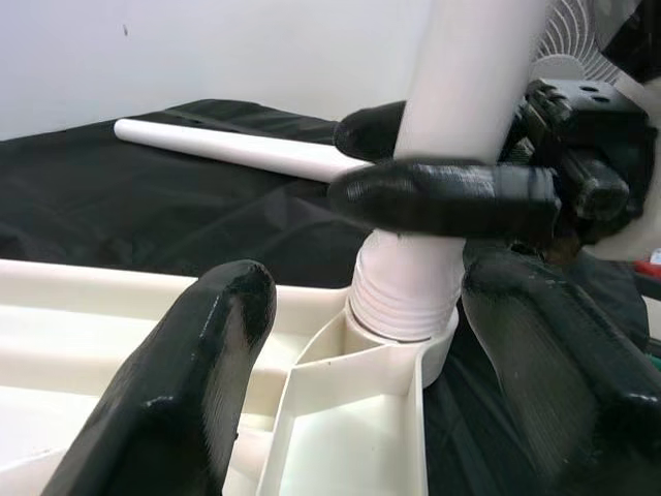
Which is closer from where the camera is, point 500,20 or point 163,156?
point 500,20

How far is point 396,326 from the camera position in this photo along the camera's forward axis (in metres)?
0.16

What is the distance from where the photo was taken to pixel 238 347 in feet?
0.24

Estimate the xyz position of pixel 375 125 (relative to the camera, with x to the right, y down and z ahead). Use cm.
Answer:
(1.8, -5.5, 18.7)

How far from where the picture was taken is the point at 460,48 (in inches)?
4.41

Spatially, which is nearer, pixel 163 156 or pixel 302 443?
pixel 302 443

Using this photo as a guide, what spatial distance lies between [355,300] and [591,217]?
9.1cm

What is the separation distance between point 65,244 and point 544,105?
286 mm

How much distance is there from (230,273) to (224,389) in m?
0.03

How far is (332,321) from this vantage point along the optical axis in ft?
0.63

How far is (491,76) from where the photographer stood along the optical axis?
0.11 metres

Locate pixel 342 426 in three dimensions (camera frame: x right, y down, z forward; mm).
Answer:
(3, 73, 171)

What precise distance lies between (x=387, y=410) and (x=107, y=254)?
0.656ft

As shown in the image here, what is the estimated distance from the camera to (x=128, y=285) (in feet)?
0.65

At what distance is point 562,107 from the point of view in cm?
12.1

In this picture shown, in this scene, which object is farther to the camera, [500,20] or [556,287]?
[500,20]

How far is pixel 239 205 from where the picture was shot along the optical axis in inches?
12.70

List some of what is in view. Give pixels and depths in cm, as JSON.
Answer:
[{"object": "leg", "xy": [402, 300], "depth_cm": 15.8}]
